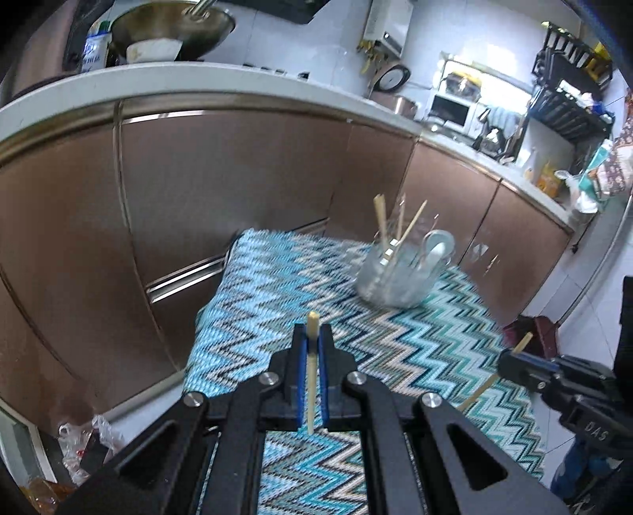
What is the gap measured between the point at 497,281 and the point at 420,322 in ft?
2.925

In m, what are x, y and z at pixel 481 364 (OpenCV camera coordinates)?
(0.310, 0.180, 0.345)

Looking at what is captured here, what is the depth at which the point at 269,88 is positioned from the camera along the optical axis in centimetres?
33.9

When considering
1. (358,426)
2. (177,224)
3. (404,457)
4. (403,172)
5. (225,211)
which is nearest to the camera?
(404,457)

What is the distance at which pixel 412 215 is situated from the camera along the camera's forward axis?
1.158 meters

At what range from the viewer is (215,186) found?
1.301 ft

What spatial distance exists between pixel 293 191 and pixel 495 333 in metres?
0.584

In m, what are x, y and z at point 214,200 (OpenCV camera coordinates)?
(-0.184, -0.122, 0.411)

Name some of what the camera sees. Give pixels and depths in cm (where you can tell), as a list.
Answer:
- plastic bag [83, 440]
- dark red bin [534, 333]
- bamboo chopstick [311, 380]: 12.0 cm

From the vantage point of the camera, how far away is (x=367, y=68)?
116.6 centimetres

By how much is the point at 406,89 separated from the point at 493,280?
1.392 m

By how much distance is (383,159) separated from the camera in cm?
83.3

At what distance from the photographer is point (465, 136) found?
46.08 inches

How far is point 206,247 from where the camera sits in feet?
1.505

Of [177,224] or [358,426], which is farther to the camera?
[177,224]

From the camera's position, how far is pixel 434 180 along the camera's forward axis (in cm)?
101.1

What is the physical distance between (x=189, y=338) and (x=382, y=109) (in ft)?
2.828

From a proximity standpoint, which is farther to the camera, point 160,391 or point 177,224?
point 160,391
